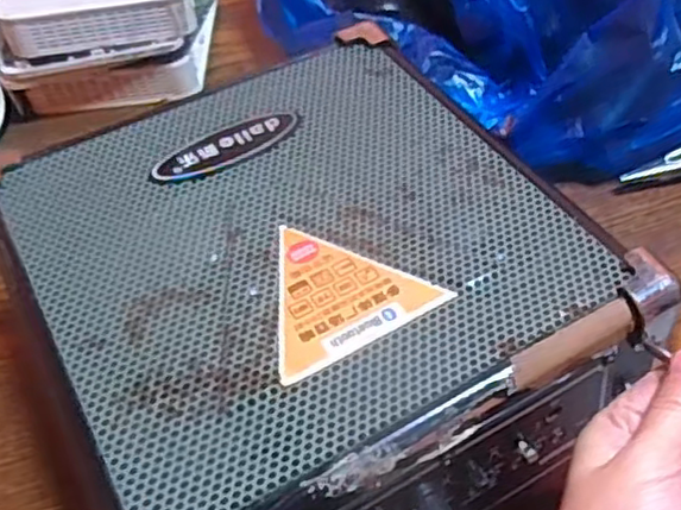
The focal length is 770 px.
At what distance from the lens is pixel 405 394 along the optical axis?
10.21 inches

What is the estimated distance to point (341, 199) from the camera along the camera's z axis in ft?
1.11

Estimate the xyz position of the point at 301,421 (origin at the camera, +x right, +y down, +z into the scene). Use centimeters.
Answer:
(-1.2, 5.6, 26.0)

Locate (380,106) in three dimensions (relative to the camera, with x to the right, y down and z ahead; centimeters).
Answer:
(2.1, -6.9, 38.0)

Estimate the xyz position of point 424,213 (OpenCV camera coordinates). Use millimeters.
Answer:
(36, -16, 324)

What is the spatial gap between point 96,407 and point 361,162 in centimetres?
15.2

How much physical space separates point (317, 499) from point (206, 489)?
0.04 m

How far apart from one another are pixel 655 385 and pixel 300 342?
0.427 feet

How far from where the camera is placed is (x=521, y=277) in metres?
0.29

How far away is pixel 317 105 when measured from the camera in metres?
0.39

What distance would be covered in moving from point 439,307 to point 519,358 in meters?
0.04

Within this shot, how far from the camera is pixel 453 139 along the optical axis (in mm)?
354

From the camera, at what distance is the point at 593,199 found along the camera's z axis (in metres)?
0.45

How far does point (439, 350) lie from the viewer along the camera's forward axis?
0.27 m

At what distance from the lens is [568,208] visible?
31.0 centimetres

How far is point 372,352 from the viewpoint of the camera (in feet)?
0.91
